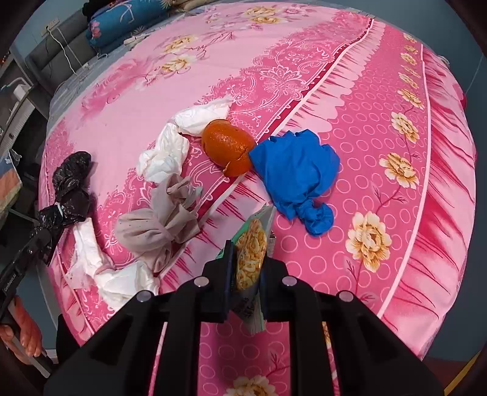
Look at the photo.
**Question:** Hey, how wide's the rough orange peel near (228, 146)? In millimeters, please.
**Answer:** 42 mm

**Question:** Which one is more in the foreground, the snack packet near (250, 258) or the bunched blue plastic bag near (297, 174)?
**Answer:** The snack packet

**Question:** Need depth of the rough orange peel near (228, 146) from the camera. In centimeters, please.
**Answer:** 16.3 cm

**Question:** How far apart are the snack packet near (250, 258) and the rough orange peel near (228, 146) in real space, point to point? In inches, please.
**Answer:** 4.1 in

